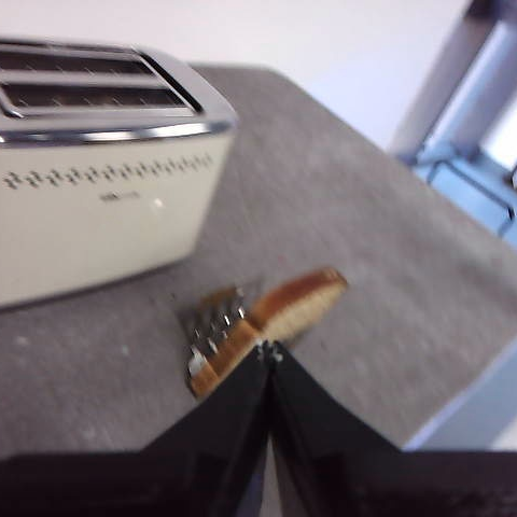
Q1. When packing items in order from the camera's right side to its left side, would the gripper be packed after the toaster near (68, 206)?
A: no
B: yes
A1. A

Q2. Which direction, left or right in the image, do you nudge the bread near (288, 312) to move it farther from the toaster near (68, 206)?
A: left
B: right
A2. B

